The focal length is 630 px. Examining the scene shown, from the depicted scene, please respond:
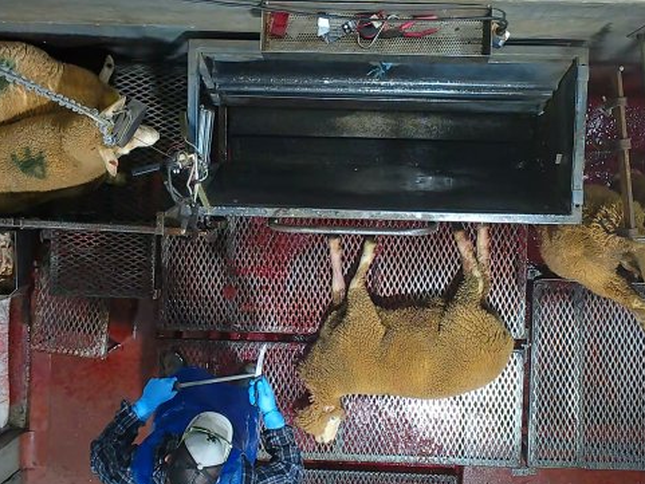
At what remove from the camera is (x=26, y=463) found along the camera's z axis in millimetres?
4697

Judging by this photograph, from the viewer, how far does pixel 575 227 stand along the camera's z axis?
363 cm

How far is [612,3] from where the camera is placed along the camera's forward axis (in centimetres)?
279

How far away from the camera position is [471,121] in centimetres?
396

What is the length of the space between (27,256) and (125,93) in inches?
57.9

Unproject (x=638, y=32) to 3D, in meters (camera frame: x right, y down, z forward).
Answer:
(1.62, -1.07, 3.22)

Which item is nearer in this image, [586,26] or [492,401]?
[586,26]

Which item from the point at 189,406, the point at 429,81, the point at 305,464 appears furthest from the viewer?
the point at 305,464

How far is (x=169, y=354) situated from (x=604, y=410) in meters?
2.96

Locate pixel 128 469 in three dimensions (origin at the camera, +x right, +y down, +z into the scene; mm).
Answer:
(-956, 1124, 3110)

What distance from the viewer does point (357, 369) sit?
12.7 feet

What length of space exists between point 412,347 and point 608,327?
1437 millimetres

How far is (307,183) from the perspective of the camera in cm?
381

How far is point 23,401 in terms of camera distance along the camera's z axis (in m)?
4.69

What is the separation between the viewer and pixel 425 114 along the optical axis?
13.0ft

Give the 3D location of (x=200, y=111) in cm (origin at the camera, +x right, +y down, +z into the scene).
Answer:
(-65, -69, 340)

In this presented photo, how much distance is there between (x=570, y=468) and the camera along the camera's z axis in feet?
14.7

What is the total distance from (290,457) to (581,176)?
2.15 m

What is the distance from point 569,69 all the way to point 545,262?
1268mm

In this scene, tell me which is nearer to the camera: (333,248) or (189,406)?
(189,406)

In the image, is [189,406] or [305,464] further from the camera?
[305,464]

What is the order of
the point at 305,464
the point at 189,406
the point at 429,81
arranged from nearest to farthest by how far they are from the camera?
1. the point at 189,406
2. the point at 429,81
3. the point at 305,464

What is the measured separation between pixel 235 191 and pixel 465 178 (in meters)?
1.39
